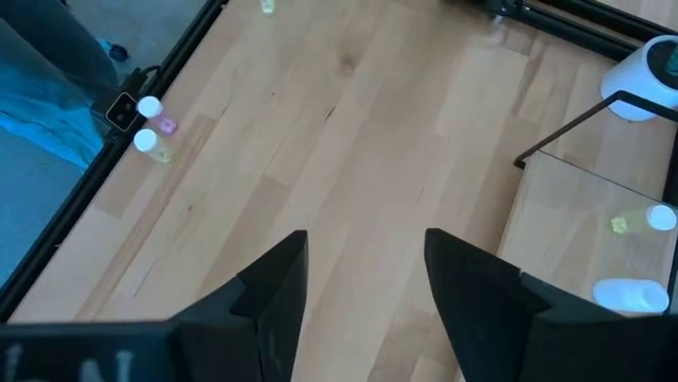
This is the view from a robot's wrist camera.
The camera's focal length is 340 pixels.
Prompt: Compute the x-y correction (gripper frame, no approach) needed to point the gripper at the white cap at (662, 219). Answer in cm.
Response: 33.8cm right and 10.4cm down

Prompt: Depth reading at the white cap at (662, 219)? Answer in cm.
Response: 36.3cm

